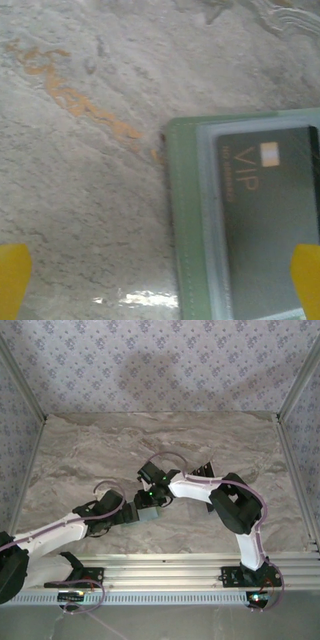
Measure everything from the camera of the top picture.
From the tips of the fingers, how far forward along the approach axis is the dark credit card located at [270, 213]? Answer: roughly 30 millimeters
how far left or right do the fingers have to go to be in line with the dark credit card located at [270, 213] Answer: 51 millimeters to the right
